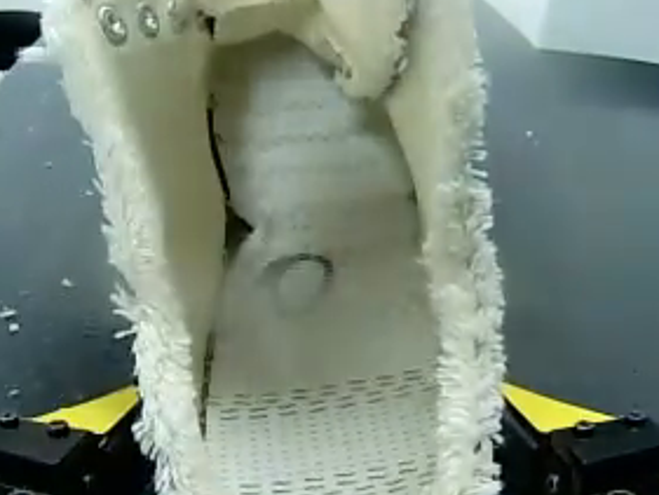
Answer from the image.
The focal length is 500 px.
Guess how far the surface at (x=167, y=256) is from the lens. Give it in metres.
Roughly 0.096 metres
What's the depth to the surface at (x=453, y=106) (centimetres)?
Roughly 9.1 centimetres
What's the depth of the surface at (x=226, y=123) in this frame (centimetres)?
Roughly 16.0 centimetres
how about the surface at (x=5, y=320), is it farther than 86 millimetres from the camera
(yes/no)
Yes
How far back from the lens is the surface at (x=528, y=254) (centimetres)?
Roughly 17.4 centimetres
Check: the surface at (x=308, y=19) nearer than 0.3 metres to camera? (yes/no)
Yes
